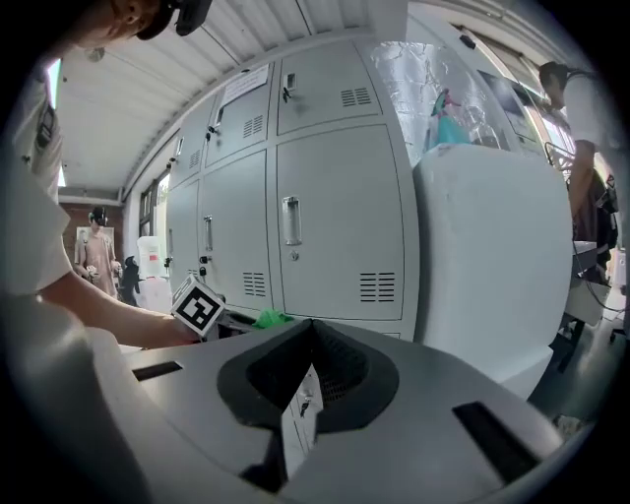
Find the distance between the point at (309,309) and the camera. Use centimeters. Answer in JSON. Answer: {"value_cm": 32.0}
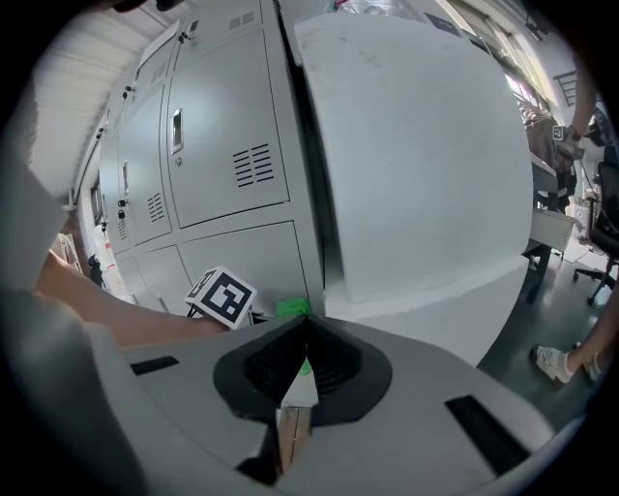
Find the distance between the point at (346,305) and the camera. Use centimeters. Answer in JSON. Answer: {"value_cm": 21.6}
